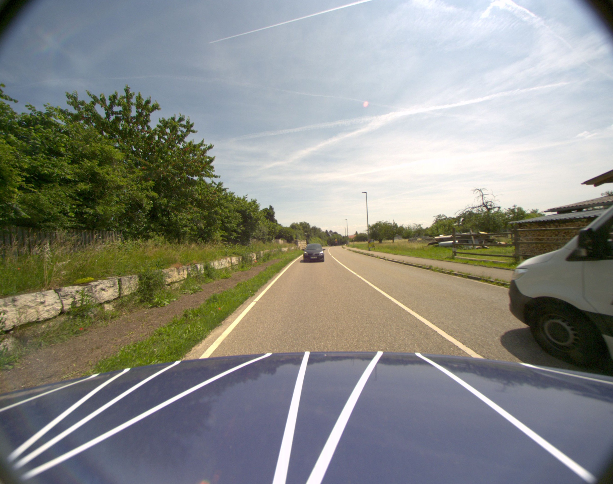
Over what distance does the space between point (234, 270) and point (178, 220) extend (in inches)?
162

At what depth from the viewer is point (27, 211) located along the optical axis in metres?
5.35

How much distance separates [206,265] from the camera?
9.83 metres

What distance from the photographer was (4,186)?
4523mm

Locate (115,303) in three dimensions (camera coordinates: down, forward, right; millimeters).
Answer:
(1458, 5361, -4780)

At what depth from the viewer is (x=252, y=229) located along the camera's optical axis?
76.0 ft

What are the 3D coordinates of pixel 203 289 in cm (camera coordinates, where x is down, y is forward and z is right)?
(182, 863, -418)

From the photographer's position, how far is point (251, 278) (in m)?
10.7

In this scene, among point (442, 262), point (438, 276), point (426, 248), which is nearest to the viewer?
point (438, 276)

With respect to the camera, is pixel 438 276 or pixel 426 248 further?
pixel 426 248

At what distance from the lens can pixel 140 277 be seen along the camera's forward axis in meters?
5.92

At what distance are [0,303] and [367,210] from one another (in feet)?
97.9

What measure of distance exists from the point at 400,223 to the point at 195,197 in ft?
176

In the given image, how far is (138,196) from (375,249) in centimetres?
2643

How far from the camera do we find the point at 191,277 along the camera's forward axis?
861cm

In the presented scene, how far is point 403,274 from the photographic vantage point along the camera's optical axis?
10.4m

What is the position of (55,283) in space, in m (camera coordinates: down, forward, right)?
(0.80, 4.38, -5.13)

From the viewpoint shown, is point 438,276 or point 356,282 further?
point 438,276

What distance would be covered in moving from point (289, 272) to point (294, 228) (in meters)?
46.4

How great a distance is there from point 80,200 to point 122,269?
355cm

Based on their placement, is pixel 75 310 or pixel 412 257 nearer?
pixel 75 310

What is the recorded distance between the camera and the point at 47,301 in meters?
4.02

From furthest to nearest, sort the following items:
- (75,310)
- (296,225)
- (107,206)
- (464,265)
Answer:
1. (296,225)
2. (464,265)
3. (107,206)
4. (75,310)
